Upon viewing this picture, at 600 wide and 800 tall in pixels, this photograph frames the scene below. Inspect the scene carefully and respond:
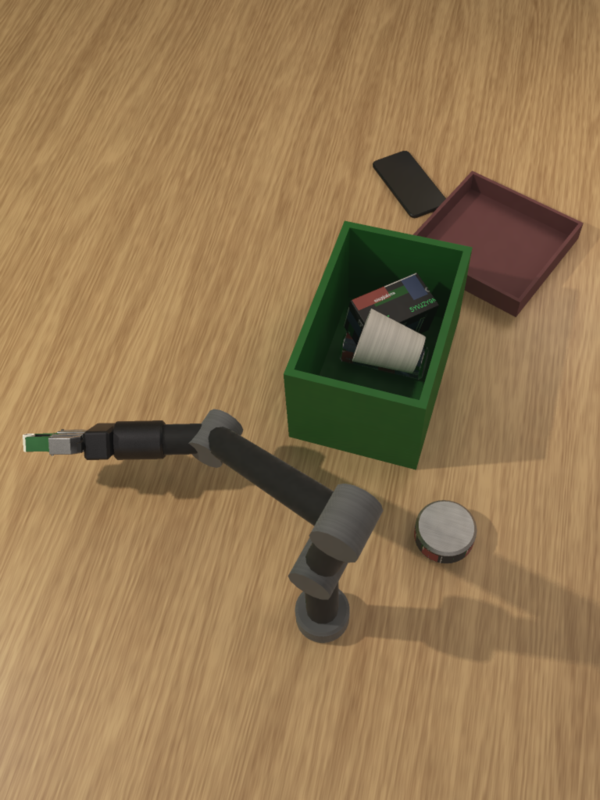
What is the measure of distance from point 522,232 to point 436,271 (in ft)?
0.906

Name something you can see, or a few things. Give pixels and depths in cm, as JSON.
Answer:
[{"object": "box", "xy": [394, 305], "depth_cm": 133.2}, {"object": "cup", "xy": [388, 344], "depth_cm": 123.6}]

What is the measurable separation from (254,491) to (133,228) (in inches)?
23.03

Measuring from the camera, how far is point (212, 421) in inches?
47.70

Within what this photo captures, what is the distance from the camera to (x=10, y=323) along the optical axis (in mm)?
1497

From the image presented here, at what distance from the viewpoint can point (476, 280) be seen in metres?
1.462

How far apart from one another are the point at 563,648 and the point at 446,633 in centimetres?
15.4

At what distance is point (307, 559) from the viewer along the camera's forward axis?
39.96 inches

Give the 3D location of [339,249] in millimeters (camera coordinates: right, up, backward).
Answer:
(60, 227, -1334)

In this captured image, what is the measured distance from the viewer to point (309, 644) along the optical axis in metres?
1.181

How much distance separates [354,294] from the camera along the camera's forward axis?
1487mm

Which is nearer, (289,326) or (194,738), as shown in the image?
(194,738)

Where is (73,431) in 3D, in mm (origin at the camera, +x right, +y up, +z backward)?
(-316, -44, -1235)

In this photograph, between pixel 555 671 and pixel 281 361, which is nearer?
pixel 555 671

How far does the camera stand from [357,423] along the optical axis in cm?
126.1

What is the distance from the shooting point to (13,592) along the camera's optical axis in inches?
48.65

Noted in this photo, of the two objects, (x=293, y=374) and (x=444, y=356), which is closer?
(x=293, y=374)

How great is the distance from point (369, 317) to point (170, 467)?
378 millimetres
